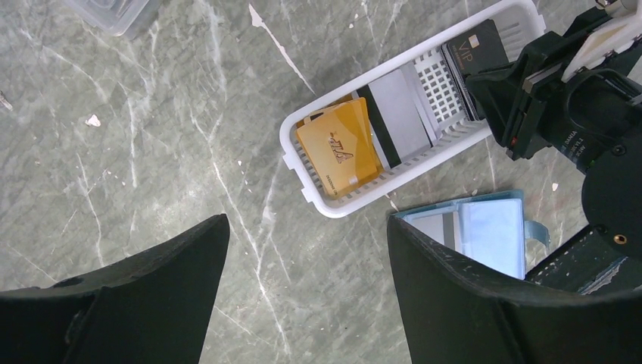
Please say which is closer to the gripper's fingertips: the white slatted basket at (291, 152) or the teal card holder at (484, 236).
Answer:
the white slatted basket
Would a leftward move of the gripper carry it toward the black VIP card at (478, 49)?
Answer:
no
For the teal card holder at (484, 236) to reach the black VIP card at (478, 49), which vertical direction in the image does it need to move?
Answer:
up
